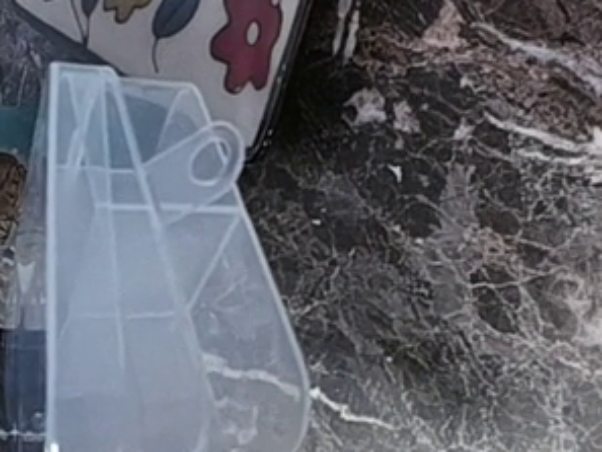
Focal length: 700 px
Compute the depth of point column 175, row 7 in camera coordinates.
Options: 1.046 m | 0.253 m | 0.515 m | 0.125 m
0.253 m
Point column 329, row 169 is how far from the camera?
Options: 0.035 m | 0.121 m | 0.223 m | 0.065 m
0.223 m
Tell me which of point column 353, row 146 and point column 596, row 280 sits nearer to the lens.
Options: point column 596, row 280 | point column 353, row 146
point column 596, row 280
